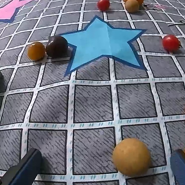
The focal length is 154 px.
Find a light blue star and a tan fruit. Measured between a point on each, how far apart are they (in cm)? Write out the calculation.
Light blue star: pixel (104, 43), depth ≈ 18.1 cm
Tan fruit: pixel (131, 156), depth ≈ 9.3 cm
Offset across the image ≈ 11.3 cm
Depth offset = 18.1 − 9.3 = 8.8 cm
Distance = √(offset across the image² + depth offset²) = √(11.3² + 8.8²) = 14.3 cm
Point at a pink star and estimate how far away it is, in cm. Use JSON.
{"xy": [4, 12], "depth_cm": 27.9}
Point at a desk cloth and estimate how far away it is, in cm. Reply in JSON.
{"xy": [94, 110], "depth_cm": 13.3}
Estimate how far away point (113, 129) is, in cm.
12.3
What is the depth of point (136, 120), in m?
0.128
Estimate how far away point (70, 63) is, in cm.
16.2
